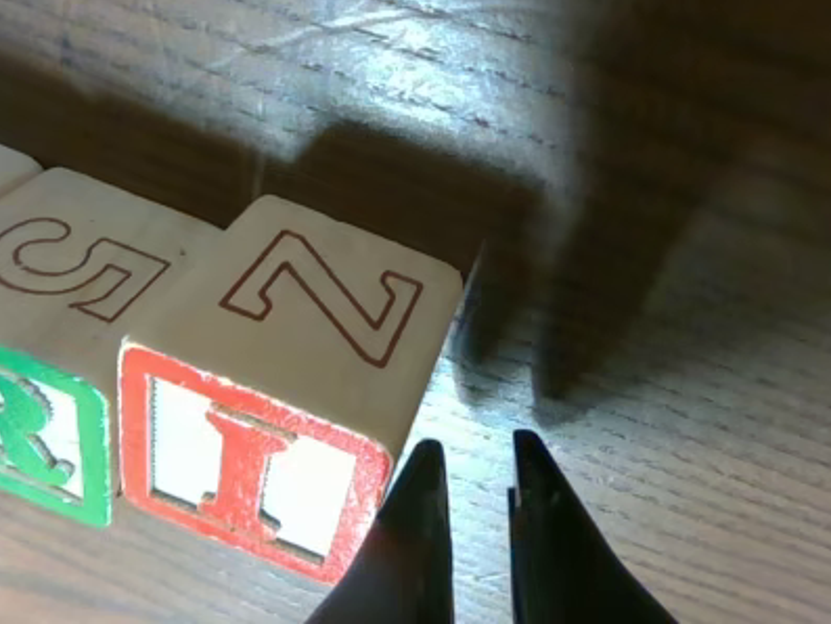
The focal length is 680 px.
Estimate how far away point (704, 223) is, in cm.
7.8
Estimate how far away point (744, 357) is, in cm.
8.6
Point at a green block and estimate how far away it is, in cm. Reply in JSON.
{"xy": [1, 415], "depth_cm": 8.0}
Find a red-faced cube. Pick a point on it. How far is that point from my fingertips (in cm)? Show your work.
Where the fingertips would meet: pixel (456, 493), depth: about 9.5 cm
Red-faced cube: pixel (281, 354), depth: about 7.0 cm
Ahead = object depth - fingertip depth = 7.0 - 9.5 = -2.5 cm
Right of the fingertips: about -1.8 cm
Down from the fingertips: about -2.3 cm
Straight-line distance = sqrt(ahead^2 + right^2 + down^2) = sqrt((-2.5)^2 + (-1.8)^2 + (-2.3)^2) = 3.8 cm
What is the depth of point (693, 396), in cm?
9.2
